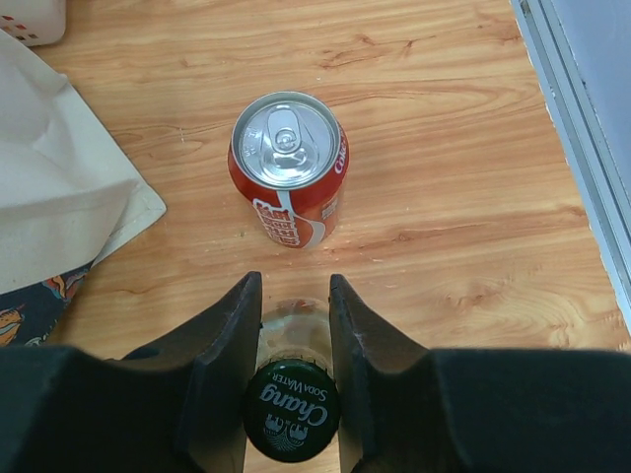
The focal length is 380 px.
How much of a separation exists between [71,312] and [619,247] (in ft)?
1.425

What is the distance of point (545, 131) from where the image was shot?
12.40 inches

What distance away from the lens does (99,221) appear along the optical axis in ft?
0.818

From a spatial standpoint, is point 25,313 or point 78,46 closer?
point 25,313

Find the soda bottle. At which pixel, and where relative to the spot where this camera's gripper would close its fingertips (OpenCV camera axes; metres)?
[291, 419], offset (0.001, 0.027, -0.054)

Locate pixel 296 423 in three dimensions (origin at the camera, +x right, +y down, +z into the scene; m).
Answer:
(-0.004, 0.047, 0.095)

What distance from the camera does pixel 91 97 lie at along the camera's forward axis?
327mm

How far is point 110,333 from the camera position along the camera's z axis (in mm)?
279

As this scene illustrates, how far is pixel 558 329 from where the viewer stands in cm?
27.6

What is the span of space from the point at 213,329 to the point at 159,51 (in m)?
0.328

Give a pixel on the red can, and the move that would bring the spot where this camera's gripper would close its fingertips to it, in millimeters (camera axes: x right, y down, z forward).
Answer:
(289, 167), offset (-5, -52, 38)

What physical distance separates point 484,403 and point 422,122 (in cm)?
31.5

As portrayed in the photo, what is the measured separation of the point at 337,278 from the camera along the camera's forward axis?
5.60 inches

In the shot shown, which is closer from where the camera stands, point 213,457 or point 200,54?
point 213,457

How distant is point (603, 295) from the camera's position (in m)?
0.282

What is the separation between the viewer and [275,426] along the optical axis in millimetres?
94

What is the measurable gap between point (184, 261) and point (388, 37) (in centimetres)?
26.0

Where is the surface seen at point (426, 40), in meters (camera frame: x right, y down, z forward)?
(0.101, -0.171, 0.337)

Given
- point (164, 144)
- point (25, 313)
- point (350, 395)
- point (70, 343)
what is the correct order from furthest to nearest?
point (164, 144), point (70, 343), point (25, 313), point (350, 395)
